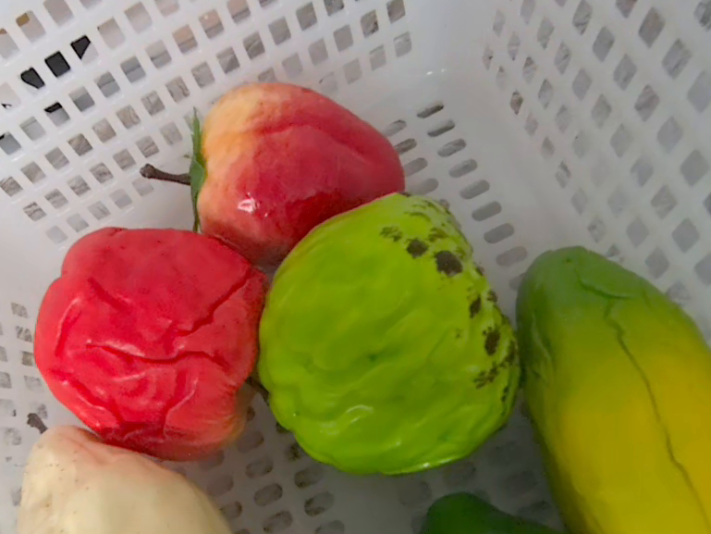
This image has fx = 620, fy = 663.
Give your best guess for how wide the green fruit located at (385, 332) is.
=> 0.065 meters
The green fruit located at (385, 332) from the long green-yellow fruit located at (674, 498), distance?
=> 0.075 meters
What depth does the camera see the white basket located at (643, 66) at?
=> 0.160 meters
